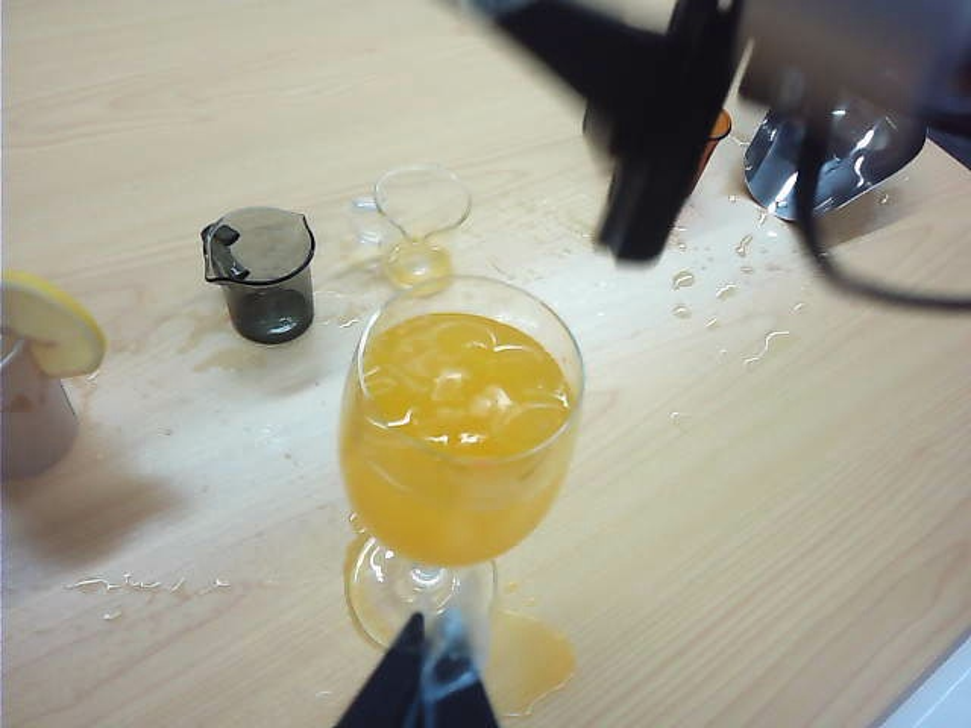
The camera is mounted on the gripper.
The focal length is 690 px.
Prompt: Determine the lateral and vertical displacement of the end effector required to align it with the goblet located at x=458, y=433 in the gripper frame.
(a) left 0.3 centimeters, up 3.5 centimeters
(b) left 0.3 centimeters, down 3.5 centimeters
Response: b

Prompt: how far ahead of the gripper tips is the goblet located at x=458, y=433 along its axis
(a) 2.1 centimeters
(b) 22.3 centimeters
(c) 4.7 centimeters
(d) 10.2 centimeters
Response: d

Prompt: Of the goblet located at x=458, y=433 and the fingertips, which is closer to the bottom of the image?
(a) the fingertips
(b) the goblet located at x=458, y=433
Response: a

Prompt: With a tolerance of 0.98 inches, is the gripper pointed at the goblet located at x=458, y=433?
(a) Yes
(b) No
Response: b

